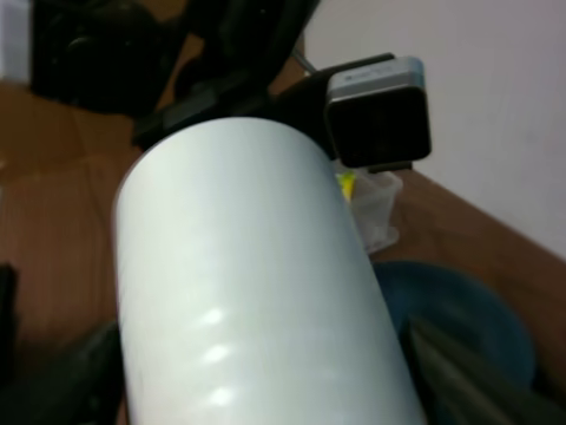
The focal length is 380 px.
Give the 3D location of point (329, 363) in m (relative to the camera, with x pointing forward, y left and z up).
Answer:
(0.070, -0.008, -0.027)

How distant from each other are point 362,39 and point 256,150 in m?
0.787

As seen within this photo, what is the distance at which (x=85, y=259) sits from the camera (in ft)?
2.027

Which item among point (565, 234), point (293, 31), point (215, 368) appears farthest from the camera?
point (565, 234)

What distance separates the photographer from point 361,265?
0.093 meters

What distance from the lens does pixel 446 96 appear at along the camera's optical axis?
64.8 centimetres

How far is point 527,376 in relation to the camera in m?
0.370

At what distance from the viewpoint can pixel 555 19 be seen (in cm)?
47.2

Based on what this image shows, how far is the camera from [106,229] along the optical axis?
2.244ft

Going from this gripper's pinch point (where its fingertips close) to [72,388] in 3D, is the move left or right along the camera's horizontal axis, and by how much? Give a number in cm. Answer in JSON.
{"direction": "left", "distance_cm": 2.8}

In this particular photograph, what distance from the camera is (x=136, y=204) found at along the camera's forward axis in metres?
0.096

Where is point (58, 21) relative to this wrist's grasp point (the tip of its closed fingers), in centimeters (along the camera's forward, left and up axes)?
(9.2, 10.8, 13.3)

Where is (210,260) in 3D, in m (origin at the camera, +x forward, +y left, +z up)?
(0.079, 0.015, -0.010)

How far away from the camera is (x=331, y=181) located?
0.107 m

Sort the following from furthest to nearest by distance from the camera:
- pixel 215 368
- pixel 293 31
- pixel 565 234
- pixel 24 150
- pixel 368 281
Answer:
pixel 24 150
pixel 565 234
pixel 293 31
pixel 368 281
pixel 215 368

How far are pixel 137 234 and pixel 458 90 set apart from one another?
2.126 ft

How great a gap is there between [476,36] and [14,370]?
772 mm

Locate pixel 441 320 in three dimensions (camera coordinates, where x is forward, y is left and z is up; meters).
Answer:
(0.468, -0.187, -0.128)

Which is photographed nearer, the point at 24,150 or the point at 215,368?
the point at 215,368

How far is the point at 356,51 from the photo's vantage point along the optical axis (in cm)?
82.0

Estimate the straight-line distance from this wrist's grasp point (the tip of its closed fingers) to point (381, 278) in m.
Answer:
0.420

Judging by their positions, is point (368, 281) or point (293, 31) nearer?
point (368, 281)

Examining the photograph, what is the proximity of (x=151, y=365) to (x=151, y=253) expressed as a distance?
24 millimetres

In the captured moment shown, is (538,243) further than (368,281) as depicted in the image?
Yes

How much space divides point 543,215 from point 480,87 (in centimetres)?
20.3

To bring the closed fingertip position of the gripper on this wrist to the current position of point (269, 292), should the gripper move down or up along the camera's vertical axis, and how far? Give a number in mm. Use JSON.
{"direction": "up", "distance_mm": 19}

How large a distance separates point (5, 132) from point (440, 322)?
3.088 feet
